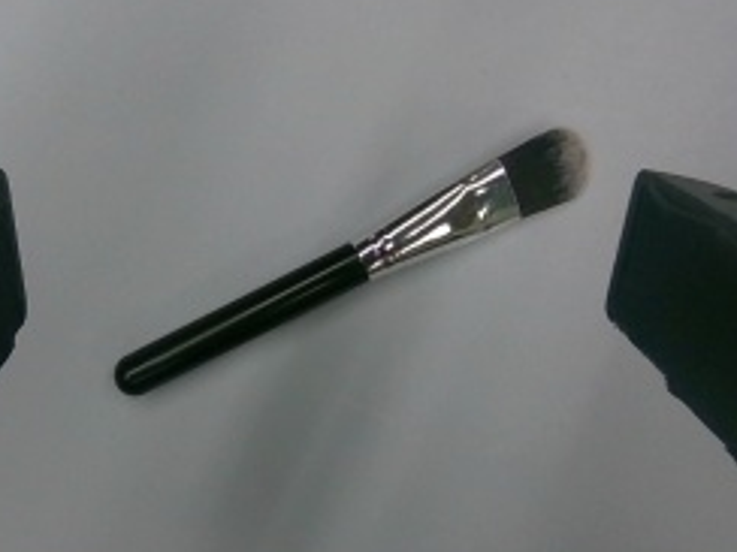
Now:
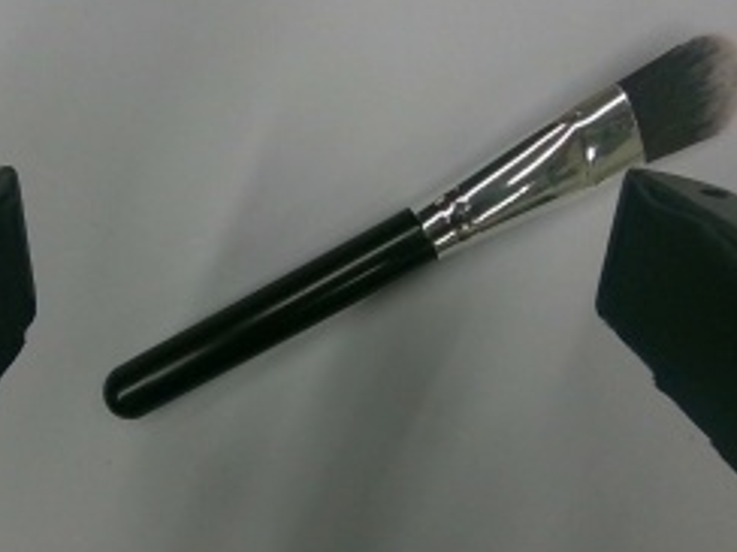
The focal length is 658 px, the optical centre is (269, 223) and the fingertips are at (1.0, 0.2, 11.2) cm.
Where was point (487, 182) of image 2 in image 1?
[406, 225]
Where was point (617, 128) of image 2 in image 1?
[499, 191]
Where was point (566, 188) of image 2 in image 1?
[465, 233]
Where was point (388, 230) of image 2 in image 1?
[334, 257]
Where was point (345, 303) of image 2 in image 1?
[300, 310]
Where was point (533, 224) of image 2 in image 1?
[443, 260]
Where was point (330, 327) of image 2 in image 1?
[290, 330]
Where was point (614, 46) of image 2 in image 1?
[493, 134]
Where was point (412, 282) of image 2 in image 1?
[353, 297]
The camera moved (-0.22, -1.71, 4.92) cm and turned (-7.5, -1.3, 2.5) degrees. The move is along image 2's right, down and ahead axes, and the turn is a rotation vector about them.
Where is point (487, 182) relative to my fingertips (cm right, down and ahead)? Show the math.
In image 1: (406, 225)
Lens distortion: small
Without the rotation = (406, 225) rotated by (7.5, 1.3, -2.5) degrees = (421, 132)
Shift in x = 421 - 487 = -66 px
Pixels from centre = 421 - 269 = 152 px
Depth = (focal length × move right - pixels from centre × move ahead) / shift = (658 × (-0.22) - 152 × 4.92) / (-66) = (-144.76 - 747.84) / (-66) = -892.6 / (-66) = 13.5 cm
Right of the camera = (x - centre x) × depth / focal length = (487 - 269) × 13.5 / 658 = 4.5 cm
Down from the camera = (y - centre y) × depth / focal length = (182 - 223) × 13.5 / 658 = -0.8 cm
Offset = (right, down, depth) - fingertips = (4.5, -0.8, 13.5) - (1.0, 0.2, 11.2) = (3.5, -1.0, 2.3) cm
Between the fingers? no
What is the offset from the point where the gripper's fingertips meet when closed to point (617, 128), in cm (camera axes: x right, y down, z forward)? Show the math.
In image 1: (499, 191)
Lens distortion: small
Without the rotation = (499, 191) rotated by (7.5, 1.3, -2.5) degrees = (516, 92)
Shift in x = 516 - 617 = -101 px
Pixels from centre = 516 - 269 = 247 px
Depth = (focal length × move right - pixels from centre × move ahead) / shift = (658 × (-0.22) - 247 × 4.92) / (-101) = (-144.76 - 1215.24) / (-101) = -1360 / (-101) = 13.5 cm
Right of the camera = (x - centre x) × depth / focal length = (617 - 269) × 13.5 / 658 = 7.1 cm
Down from the camera = (y - centre y) × depth / focal length = (128 - 223) × 13.5 / 658 = -1.9 cm
Offset = (right, down, depth) - fingertips = (7.1, -1.9, 13.5) - (1.0, 0.2, 11.2) = (6.1, -2.1, 2.3) cm
Between the fingers? no
